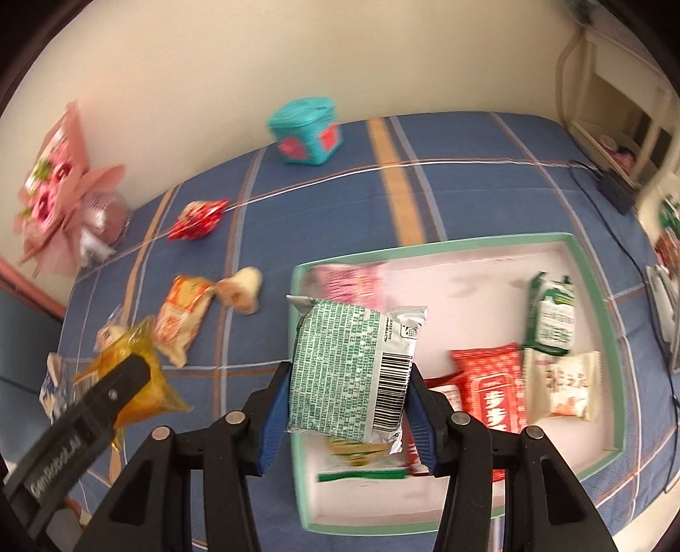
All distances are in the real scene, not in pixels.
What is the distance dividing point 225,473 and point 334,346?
0.065 m

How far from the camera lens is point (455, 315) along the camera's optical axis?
0.212m

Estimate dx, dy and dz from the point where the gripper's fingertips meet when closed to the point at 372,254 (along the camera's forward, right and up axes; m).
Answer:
(0.095, 0.023, 0.075)

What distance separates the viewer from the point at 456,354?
0.633 feet

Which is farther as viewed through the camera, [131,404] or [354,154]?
[354,154]

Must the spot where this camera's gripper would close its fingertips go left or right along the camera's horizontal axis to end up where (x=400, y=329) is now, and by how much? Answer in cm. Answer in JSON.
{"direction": "right", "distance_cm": 2.1}

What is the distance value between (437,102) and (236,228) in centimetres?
41.5

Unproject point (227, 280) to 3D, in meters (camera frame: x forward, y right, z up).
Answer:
(0.231, -0.112, 0.018)

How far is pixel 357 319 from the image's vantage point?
4.21 inches

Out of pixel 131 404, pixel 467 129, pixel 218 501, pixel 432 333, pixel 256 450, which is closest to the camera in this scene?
pixel 218 501

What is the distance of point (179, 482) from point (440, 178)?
34.4 cm

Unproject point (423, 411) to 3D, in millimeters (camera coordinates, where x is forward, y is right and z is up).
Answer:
(81, 27, -39)

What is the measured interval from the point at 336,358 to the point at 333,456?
0.108m

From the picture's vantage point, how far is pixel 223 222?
0.323 m

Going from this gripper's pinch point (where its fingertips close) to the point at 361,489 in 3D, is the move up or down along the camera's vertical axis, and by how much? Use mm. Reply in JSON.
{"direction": "down", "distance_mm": 115}

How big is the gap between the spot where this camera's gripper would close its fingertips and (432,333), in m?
0.108

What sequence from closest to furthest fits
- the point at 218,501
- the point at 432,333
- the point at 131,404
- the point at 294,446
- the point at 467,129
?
the point at 218,501, the point at 131,404, the point at 294,446, the point at 432,333, the point at 467,129

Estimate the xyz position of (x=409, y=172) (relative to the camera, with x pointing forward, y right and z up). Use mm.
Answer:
(289, 80, 157)

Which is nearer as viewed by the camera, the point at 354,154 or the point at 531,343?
the point at 531,343

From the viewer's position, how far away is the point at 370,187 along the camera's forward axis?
11.41 inches

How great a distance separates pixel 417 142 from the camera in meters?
0.316

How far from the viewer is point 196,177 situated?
1.371 feet

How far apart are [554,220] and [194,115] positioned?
1.984 feet

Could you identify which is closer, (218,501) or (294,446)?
(218,501)

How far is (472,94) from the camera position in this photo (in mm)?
330

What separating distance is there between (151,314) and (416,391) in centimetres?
35.9

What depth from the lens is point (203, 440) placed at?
2.63 inches
